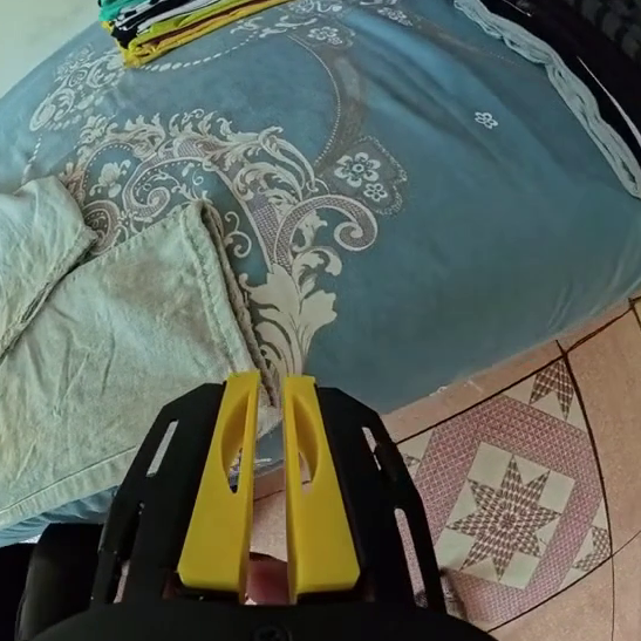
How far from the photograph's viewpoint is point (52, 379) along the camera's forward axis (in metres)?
0.33

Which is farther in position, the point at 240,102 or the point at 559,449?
the point at 559,449

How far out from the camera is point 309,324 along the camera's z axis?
0.32 metres

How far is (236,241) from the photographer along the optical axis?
1.161 feet

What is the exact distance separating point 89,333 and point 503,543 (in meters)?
1.24

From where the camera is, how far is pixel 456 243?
33.2cm

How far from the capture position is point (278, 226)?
0.35 metres

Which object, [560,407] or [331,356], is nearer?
[331,356]

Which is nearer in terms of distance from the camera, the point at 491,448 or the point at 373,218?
the point at 373,218

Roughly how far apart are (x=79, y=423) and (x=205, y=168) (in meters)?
0.35

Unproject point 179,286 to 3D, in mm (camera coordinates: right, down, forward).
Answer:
(-154, -42, 342)

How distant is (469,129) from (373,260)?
236 millimetres

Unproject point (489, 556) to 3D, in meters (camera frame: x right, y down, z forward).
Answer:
(0.591, 0.726, 0.819)

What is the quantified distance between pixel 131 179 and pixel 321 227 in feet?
0.95

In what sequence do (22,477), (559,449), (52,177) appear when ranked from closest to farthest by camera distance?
(22,477), (52,177), (559,449)

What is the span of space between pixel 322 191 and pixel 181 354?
9.33 inches

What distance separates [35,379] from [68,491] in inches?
6.47

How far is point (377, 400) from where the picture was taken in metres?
0.33

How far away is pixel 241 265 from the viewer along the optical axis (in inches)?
13.56

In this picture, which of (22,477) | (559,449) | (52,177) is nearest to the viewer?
(22,477)

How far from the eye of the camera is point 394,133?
375 millimetres

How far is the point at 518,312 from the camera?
0.33m

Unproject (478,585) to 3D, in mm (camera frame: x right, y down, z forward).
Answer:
(574, 834, 793)
